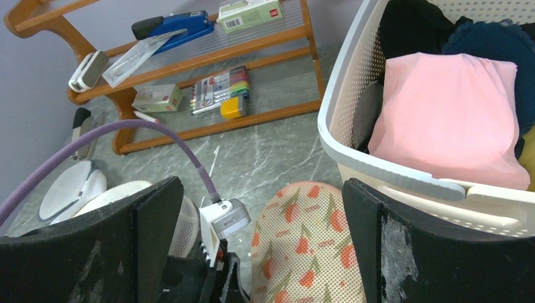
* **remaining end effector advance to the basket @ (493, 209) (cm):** 2.7
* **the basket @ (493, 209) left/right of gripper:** right
